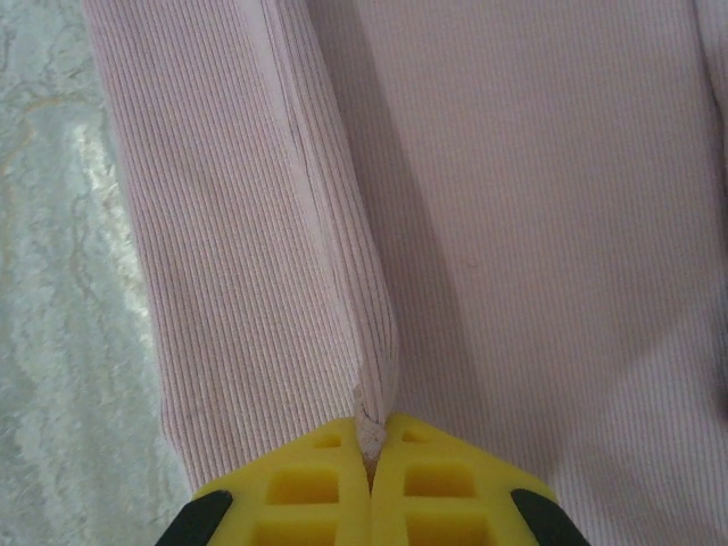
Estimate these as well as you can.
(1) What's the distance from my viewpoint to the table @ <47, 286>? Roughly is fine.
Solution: Looks like 0.12 metres.
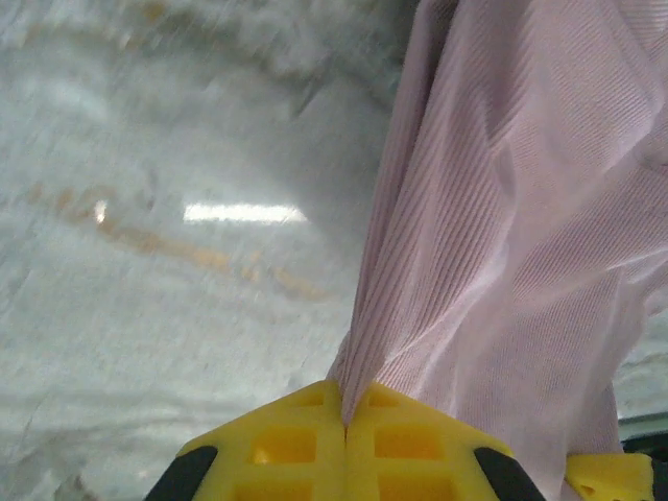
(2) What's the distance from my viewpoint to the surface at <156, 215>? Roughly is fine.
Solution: Looks like 0.15 metres.
